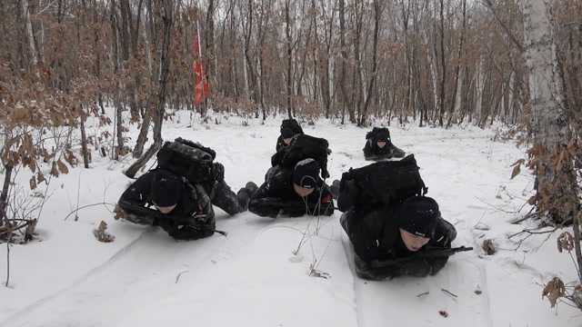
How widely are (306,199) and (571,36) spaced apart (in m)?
3.23

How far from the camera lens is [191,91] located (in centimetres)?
1519

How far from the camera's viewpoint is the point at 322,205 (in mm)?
3867

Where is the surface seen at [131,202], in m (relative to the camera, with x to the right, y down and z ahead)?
(-1.34, 0.32, 3.22)

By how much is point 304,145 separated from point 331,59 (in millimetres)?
11827

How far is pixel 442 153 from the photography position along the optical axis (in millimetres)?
7672

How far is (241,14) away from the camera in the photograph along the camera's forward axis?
16219mm

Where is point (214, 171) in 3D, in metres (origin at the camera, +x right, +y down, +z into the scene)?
(-0.72, 0.07, 3.62)

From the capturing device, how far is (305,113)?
12.5 meters

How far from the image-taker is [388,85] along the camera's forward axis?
19672 mm

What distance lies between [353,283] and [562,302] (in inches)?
52.2

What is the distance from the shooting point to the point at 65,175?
14.6 feet

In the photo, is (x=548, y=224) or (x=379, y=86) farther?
(x=379, y=86)

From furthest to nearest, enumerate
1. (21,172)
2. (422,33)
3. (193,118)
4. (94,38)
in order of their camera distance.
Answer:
(422,33) → (193,118) → (94,38) → (21,172)

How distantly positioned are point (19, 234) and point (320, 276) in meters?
2.24

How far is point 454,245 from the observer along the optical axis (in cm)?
328

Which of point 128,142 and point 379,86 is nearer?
point 128,142

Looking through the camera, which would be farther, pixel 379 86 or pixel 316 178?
pixel 379 86

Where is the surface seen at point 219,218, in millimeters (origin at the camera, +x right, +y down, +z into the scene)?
(-752, 580, 4047)

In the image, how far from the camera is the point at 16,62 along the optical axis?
10945 millimetres

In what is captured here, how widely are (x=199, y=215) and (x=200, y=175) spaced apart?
350 millimetres

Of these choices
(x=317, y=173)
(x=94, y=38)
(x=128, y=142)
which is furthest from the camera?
(x=128, y=142)

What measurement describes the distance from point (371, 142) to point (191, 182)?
171 inches
